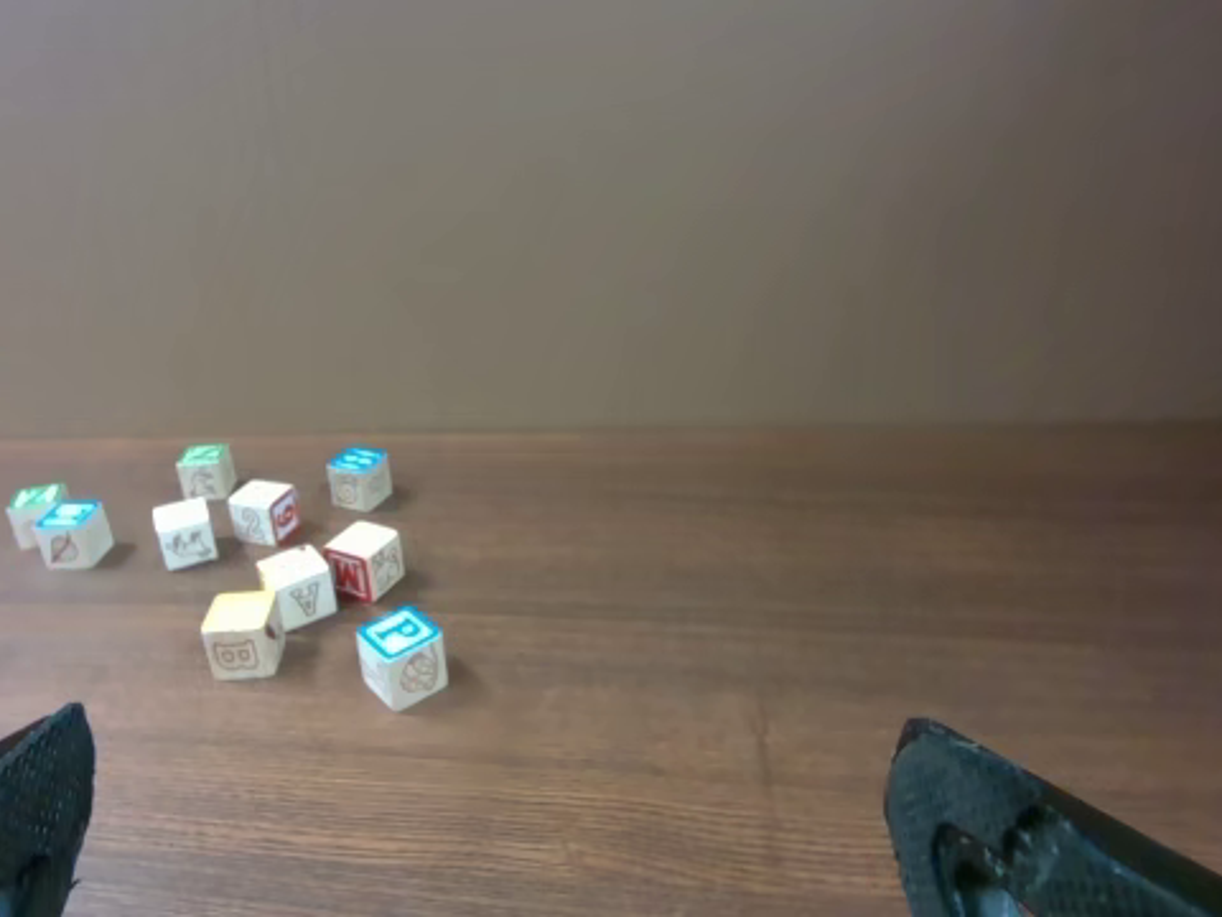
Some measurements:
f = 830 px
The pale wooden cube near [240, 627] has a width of 1.4 in.
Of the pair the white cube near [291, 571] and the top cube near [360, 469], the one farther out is the top cube.
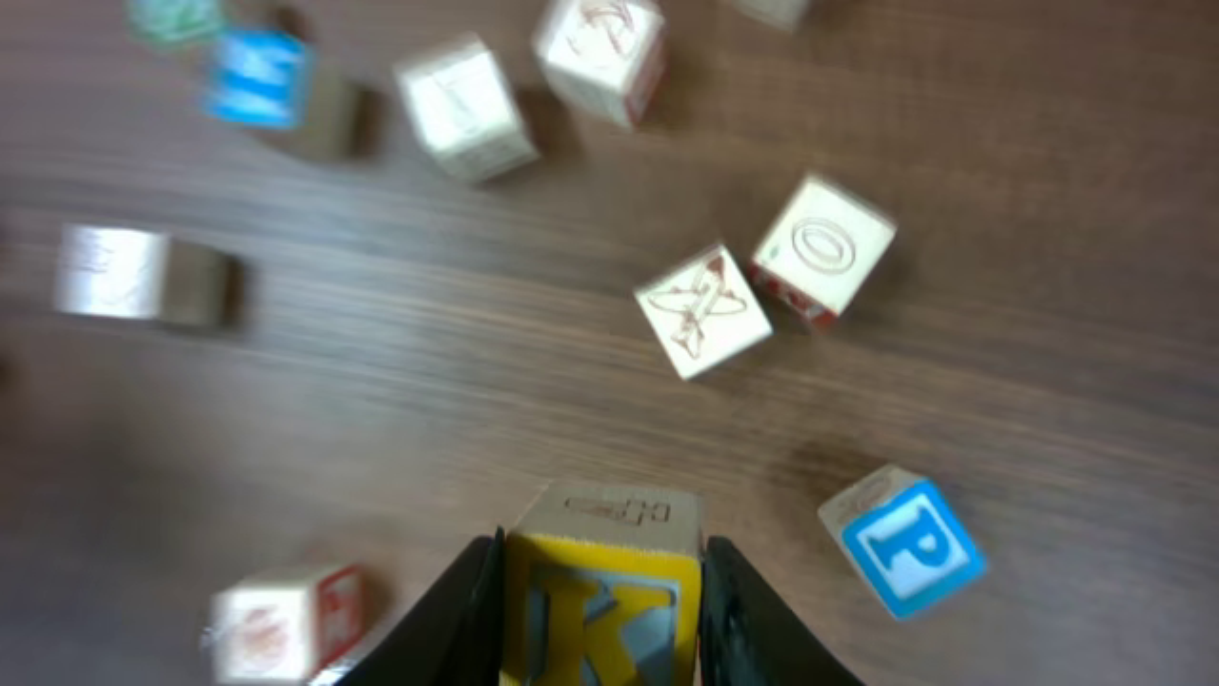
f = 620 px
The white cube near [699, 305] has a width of 1.2 in.
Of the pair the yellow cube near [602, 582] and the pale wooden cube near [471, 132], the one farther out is the pale wooden cube.
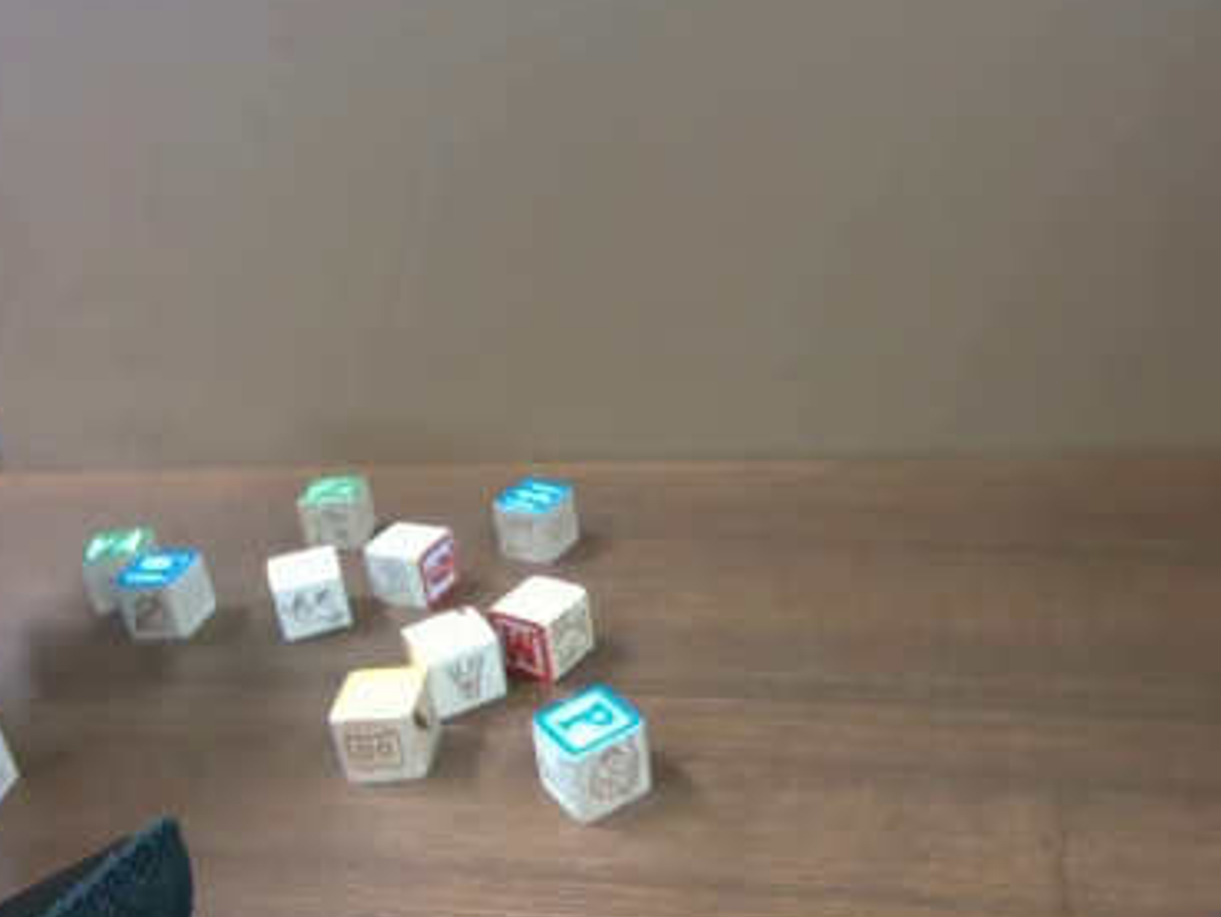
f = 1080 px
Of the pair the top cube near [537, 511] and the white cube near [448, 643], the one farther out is the top cube.
